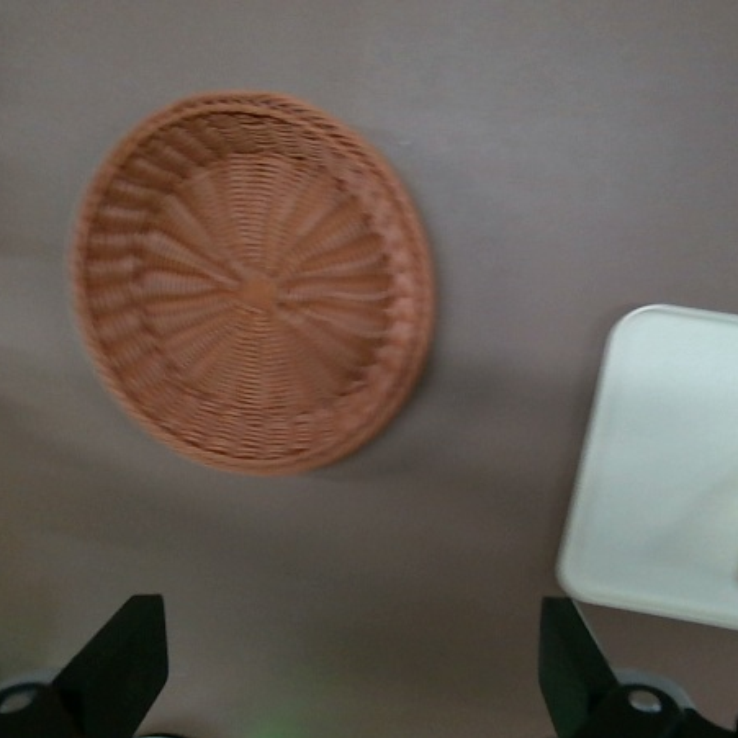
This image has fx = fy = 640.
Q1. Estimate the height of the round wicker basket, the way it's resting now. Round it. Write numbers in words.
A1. Six centimetres.

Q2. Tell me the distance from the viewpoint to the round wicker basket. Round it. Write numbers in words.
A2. Fifty-three centimetres.

